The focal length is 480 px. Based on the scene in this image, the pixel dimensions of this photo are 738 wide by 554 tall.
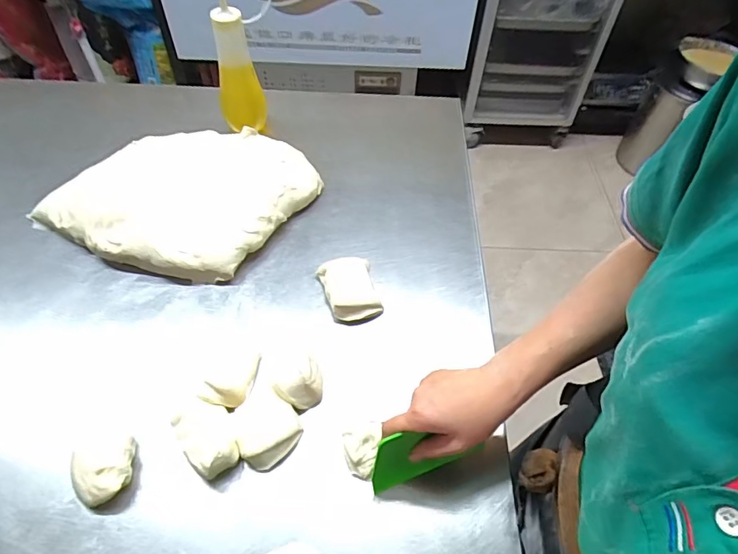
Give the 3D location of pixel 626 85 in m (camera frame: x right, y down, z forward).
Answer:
(1.119, -0.831, 2.081)

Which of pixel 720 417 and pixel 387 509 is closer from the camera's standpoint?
pixel 720 417

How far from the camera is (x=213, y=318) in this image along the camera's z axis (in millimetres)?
625

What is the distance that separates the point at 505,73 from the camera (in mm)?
1949

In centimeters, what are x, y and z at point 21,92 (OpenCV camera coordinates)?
(-72.8, -38.6, 100.5)

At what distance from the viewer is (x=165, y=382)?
567mm

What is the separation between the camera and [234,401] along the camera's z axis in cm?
53.9

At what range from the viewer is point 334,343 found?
1.980 feet

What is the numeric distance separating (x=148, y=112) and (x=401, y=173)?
571 mm

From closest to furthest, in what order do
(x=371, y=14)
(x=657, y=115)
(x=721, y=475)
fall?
(x=721, y=475)
(x=371, y=14)
(x=657, y=115)

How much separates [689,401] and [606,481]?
74mm

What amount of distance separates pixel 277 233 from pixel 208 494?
368 mm

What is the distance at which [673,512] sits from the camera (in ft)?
0.70

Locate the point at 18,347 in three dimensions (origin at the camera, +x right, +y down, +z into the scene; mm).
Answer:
(-445, 89, 609)

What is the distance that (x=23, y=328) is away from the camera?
62.8 cm

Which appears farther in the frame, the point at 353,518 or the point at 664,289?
the point at 353,518

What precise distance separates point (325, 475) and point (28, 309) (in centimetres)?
46.7

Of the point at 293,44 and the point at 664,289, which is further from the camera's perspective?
the point at 293,44

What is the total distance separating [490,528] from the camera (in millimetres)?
477

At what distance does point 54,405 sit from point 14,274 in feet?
0.83

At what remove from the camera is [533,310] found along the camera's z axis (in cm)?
161.8

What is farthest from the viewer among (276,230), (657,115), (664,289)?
(657,115)

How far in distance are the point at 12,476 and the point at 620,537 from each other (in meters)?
0.57
